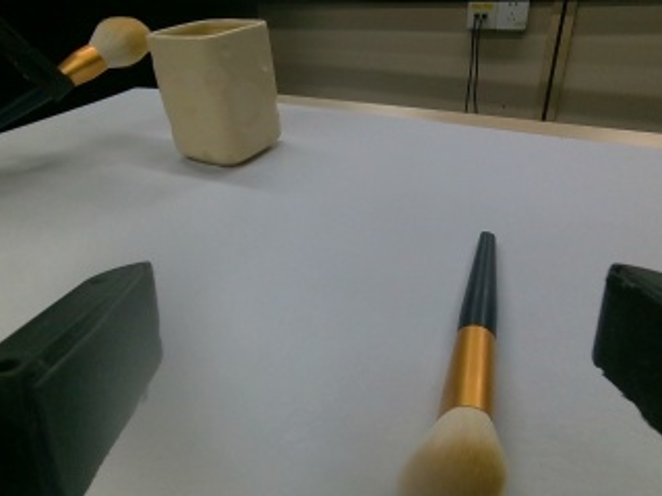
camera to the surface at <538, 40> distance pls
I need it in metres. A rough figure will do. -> 1.29 metres.
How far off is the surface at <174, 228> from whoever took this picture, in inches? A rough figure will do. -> 12 inches.
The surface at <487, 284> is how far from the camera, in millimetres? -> 221 millimetres.
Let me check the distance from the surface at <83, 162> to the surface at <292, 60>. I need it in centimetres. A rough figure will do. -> 140 centimetres.
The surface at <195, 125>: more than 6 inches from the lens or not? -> Yes.
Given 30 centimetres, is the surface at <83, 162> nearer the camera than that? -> No.
